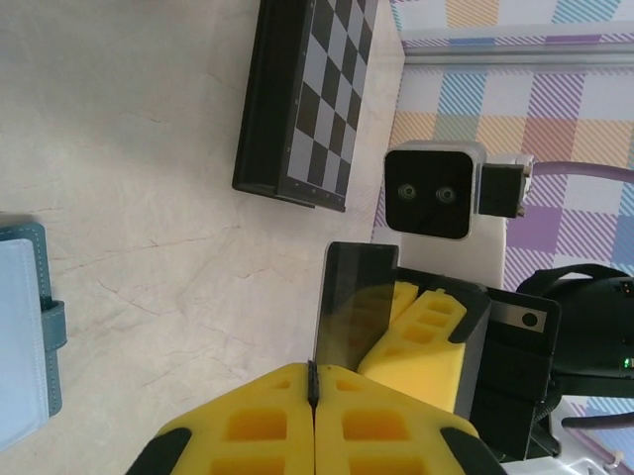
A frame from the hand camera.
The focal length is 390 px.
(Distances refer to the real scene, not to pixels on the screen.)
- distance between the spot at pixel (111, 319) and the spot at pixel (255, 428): 0.20 m
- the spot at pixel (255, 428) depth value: 0.07 m
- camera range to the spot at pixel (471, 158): 0.16 m
